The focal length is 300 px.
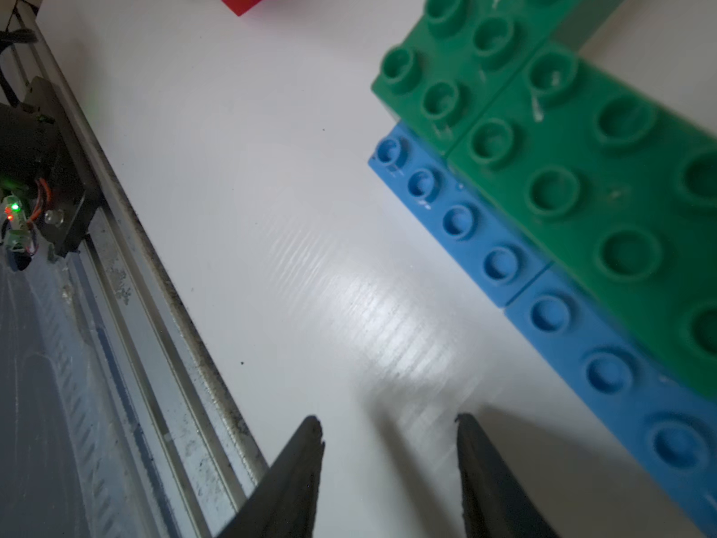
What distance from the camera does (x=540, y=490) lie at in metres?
0.087

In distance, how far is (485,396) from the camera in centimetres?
9.7

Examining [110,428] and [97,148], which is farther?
[97,148]

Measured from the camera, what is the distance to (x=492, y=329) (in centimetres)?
9.7

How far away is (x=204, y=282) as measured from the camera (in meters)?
0.172

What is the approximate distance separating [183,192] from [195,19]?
0.357 feet

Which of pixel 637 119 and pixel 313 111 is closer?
pixel 637 119

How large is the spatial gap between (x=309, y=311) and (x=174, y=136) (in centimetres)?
15.1

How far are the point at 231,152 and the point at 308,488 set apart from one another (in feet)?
0.506

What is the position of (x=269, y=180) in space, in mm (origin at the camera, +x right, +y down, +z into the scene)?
(-44, -42, 154)

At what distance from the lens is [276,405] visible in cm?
13.8

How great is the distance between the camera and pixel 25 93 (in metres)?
0.347

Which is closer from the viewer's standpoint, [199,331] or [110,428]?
[199,331]

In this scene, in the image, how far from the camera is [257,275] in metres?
0.152

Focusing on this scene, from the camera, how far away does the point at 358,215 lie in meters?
0.126

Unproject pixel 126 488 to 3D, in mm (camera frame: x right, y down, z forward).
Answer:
(-131, 116, 184)

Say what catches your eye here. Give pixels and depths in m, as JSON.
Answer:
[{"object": "metal rail", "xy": [142, 326], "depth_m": 0.196}]

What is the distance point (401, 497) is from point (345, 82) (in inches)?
6.21
